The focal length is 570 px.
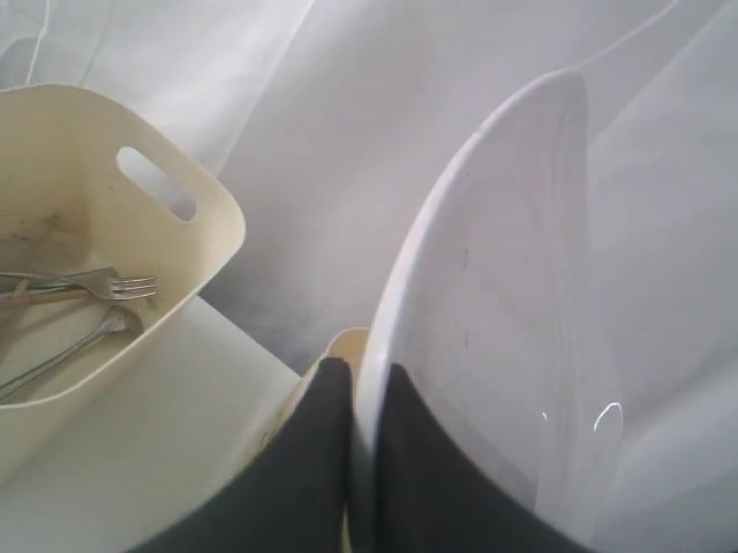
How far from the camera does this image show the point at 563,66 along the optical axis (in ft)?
1.462

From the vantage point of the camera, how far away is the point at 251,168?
22.77 inches

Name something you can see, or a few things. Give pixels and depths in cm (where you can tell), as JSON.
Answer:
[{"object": "white plate", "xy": [496, 265]}, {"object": "fork", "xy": [117, 282], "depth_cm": 51.4}]

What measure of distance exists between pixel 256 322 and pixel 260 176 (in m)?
0.174

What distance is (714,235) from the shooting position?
0.472 m

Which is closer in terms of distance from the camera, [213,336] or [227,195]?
[227,195]

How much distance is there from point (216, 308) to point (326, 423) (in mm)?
601

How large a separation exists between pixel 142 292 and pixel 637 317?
456 millimetres

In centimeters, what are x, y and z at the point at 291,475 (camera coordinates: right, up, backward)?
(-1.0, -2.9, -7.5)

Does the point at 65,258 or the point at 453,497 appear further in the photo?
the point at 65,258

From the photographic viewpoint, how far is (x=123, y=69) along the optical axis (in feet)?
1.907

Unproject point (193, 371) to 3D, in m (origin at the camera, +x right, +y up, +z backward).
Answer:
(-0.159, -0.108, -0.521)

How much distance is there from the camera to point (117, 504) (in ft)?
1.334

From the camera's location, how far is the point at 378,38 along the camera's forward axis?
1.568 feet

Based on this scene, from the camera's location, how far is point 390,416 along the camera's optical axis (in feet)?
0.304

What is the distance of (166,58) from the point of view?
22.16 inches

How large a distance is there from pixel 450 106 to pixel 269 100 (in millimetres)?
174

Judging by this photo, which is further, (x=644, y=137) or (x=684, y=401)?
(x=684, y=401)
